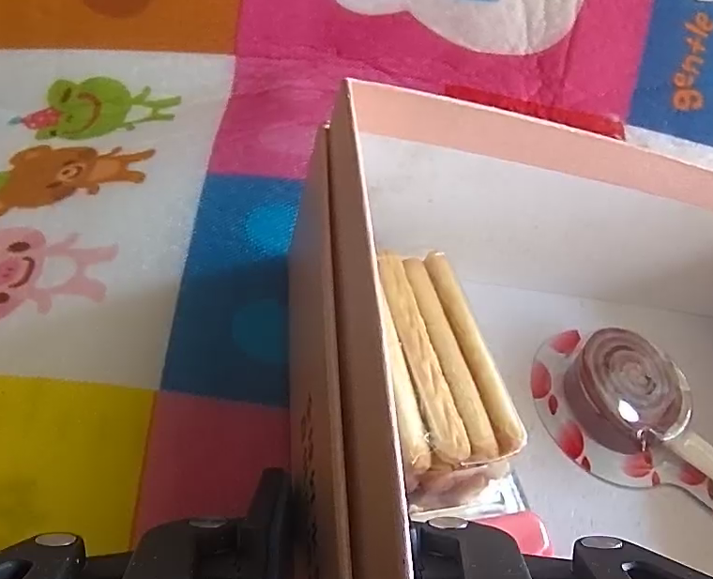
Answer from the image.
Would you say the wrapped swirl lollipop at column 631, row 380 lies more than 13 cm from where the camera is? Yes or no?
Yes.

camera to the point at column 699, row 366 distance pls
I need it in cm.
I'd estimate 23.7 cm.

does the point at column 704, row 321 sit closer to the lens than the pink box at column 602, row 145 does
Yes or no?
No.

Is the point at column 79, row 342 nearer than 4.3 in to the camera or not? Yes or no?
No.

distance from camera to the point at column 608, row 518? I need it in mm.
It's 185 mm away.

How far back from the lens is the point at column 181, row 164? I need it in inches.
Maybe 9.7 in.

